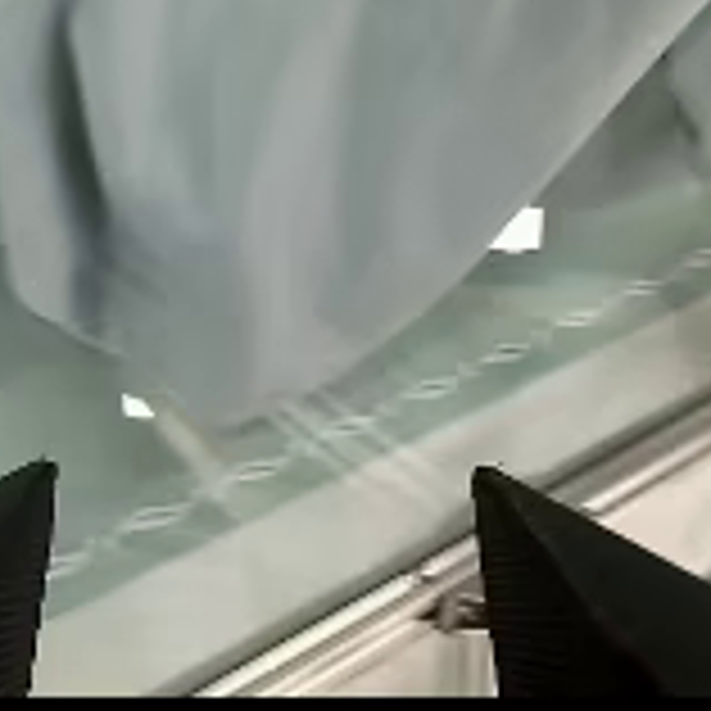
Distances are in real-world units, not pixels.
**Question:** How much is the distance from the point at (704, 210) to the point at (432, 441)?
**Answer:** 15 cm

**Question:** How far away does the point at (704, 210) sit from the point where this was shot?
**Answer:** 43 cm

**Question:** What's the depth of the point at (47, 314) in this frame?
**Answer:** 27 cm

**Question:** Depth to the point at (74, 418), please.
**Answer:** 29 cm

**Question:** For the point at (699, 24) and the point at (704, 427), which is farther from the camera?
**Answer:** the point at (704, 427)

